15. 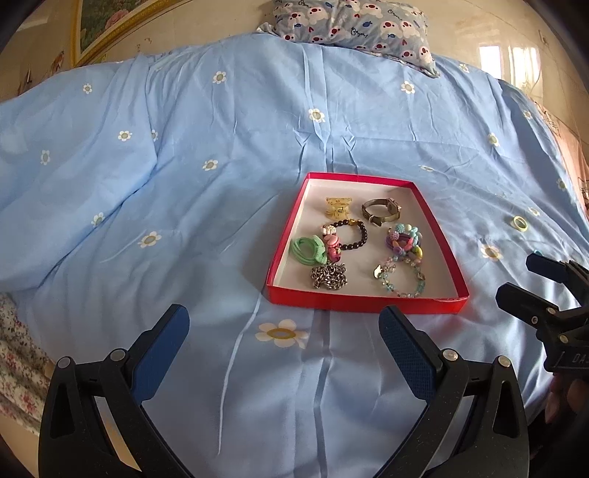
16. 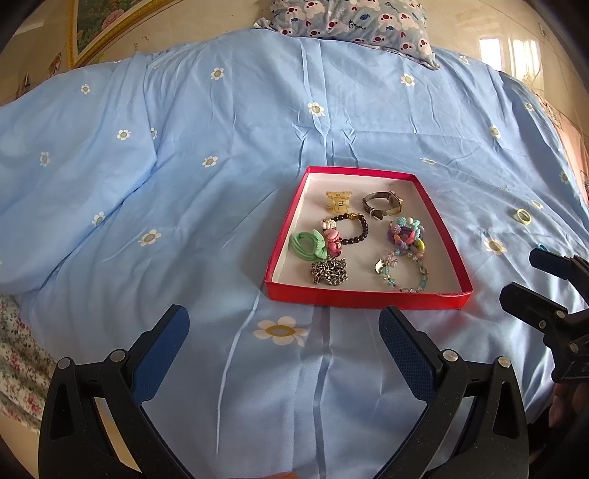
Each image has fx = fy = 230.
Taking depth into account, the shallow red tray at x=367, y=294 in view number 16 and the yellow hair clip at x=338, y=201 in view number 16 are 176 mm apart.
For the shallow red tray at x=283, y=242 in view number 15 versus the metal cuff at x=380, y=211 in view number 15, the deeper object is the metal cuff.
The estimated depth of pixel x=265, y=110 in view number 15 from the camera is 558 mm.
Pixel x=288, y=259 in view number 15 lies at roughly 278 mm from the camera.
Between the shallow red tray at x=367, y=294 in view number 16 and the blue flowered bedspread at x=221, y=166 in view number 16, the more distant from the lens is the blue flowered bedspread.
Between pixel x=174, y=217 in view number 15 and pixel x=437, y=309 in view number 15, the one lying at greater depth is pixel x=174, y=217 in view number 15.
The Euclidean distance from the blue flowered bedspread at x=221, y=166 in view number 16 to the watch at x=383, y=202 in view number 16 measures 413 mm.
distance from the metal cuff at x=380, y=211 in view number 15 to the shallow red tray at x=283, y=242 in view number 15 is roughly 184 mm
